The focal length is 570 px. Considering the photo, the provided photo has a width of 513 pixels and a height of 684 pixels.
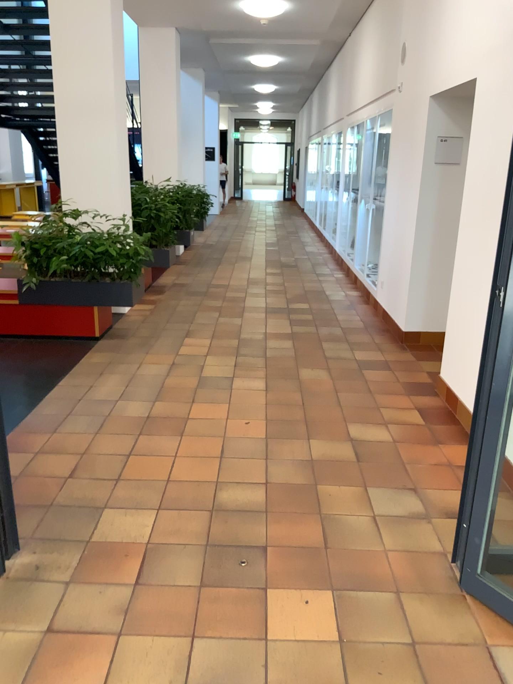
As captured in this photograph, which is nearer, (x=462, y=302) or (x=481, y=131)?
(x=481, y=131)

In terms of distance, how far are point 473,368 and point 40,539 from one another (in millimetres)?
2597

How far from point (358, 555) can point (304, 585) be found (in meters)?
0.30

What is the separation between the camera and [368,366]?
4.65 metres

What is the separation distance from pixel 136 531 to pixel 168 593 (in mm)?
419

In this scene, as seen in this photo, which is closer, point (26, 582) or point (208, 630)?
point (208, 630)

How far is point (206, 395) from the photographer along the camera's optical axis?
4.01 metres

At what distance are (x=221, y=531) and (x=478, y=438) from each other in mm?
1163

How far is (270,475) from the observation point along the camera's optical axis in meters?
3.00

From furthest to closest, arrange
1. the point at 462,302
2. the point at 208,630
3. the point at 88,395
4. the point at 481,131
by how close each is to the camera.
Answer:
1. the point at 88,395
2. the point at 462,302
3. the point at 481,131
4. the point at 208,630

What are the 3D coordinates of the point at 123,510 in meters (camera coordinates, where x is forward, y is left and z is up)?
(2.66, 0.62, -0.82)

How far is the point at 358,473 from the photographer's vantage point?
3031 mm

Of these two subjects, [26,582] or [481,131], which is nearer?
[26,582]

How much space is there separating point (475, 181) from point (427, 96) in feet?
4.21

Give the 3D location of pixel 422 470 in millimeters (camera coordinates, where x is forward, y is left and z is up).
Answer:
(3082, -899, -732)

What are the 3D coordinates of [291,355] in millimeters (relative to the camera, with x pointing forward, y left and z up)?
(4867, -305, -178)

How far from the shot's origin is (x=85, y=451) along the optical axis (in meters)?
3.18

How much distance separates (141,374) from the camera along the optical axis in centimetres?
438

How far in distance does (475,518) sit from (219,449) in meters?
1.55

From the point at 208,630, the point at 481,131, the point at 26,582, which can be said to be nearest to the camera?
the point at 208,630

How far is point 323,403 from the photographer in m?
3.92

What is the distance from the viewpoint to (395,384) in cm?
427

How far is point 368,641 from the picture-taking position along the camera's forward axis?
196 cm
